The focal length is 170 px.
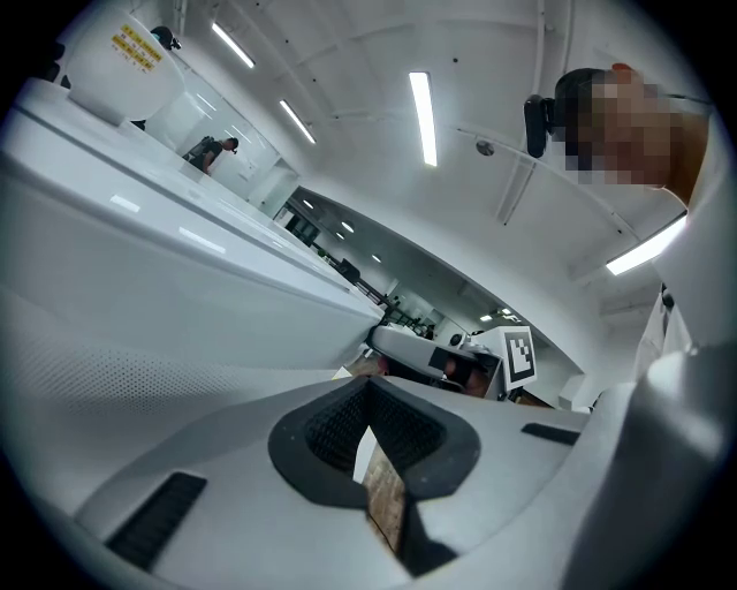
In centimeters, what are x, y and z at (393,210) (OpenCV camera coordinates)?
(54.8, -173.6, 344.4)

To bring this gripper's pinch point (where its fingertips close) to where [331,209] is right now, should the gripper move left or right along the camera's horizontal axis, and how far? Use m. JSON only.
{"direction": "left", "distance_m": 1.192}

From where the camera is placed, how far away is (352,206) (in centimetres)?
385.4

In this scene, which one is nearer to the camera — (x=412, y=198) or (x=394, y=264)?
(x=412, y=198)

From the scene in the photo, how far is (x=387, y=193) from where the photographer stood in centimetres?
352.6

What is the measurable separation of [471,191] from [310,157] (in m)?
4.78

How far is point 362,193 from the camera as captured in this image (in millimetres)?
3797

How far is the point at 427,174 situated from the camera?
3.03m

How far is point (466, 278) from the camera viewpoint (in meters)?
2.83

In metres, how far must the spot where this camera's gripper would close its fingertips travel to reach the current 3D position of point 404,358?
0.05

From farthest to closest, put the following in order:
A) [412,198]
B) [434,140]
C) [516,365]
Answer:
[412,198]
[434,140]
[516,365]

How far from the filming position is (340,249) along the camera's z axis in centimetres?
533.4

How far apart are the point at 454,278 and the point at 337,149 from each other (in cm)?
483.9

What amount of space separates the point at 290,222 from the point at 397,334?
3.80 metres

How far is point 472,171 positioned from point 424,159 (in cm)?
106.7

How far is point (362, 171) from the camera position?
3834mm

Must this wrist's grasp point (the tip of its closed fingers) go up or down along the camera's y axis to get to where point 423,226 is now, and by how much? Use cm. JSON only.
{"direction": "up", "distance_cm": 133.9}

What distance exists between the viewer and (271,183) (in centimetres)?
449.4

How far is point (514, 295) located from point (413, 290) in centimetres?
247.8

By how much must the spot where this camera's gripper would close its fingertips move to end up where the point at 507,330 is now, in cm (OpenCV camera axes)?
(13.8, -1.4, 4.1)

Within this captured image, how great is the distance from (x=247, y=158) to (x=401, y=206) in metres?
4.07

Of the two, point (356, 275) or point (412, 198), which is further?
point (412, 198)

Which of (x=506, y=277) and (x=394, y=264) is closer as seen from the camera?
(x=506, y=277)

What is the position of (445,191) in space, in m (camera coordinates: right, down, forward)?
(1.535, -1.991, 2.991)

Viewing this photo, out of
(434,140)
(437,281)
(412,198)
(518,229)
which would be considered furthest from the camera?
(437,281)

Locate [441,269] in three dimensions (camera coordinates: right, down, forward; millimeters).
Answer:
(1943, -617, 4320)

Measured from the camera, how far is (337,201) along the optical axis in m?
4.05
